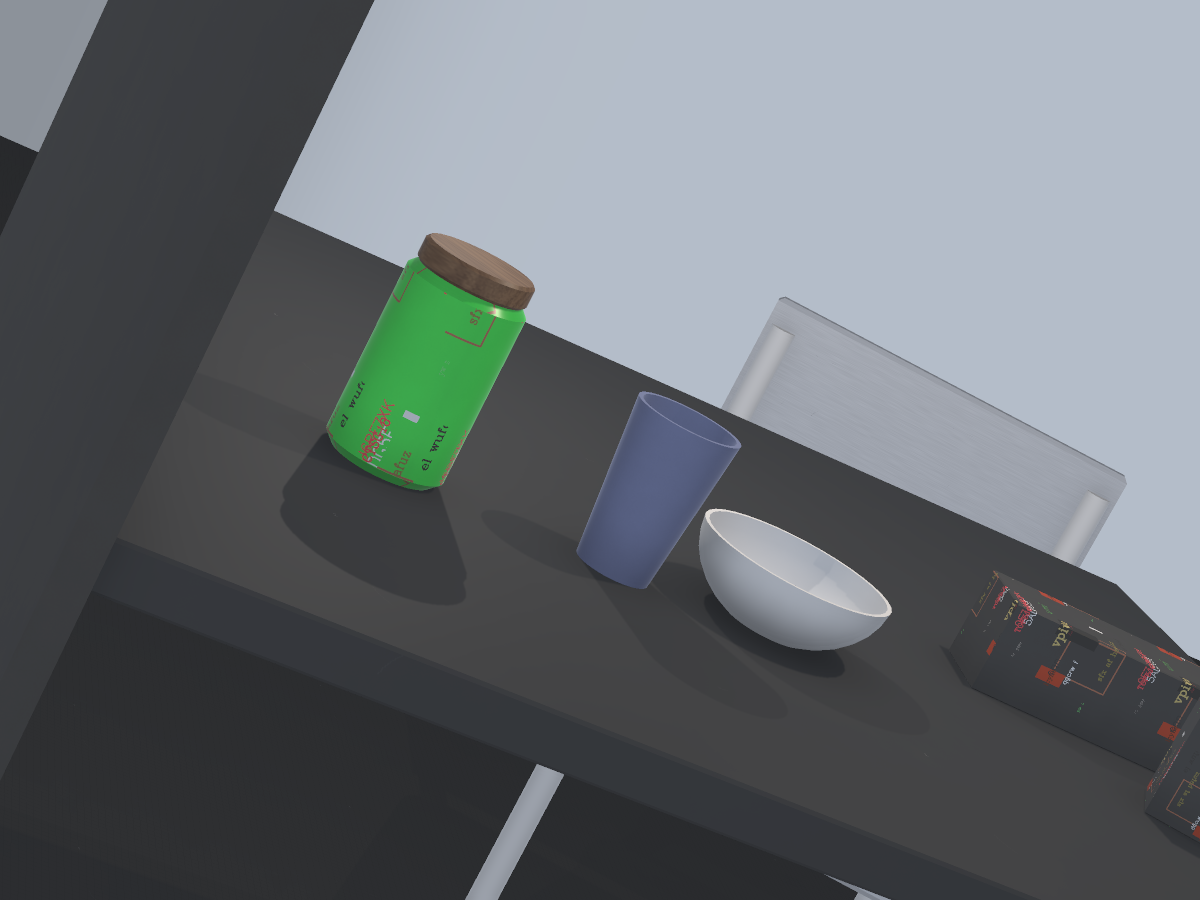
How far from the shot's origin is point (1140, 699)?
1762 mm

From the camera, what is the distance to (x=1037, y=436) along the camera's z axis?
2.827 metres

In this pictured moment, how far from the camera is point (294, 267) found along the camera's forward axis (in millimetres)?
1942

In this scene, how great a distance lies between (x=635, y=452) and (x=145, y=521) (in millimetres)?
375

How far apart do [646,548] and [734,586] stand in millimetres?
64

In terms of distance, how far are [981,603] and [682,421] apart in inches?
12.14

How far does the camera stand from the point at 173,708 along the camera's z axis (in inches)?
130.20

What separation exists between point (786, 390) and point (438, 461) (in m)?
1.350

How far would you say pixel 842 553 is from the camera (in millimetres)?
1939

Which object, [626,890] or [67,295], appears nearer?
[67,295]

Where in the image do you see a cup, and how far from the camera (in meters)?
[653, 488], 1.553 meters

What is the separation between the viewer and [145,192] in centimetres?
142.7

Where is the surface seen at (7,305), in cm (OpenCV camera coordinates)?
(-40.9, -10.0, 183.0)

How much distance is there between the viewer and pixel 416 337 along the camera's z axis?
1511mm

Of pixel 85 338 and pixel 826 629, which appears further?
pixel 826 629

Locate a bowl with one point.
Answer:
(780, 599)

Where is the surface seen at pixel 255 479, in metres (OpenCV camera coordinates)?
(-0.184, 0.016, 1.416)

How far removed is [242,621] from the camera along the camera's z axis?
1.254m

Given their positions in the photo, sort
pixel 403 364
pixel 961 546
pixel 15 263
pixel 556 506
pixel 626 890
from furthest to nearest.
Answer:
pixel 626 890 > pixel 961 546 > pixel 15 263 > pixel 556 506 > pixel 403 364
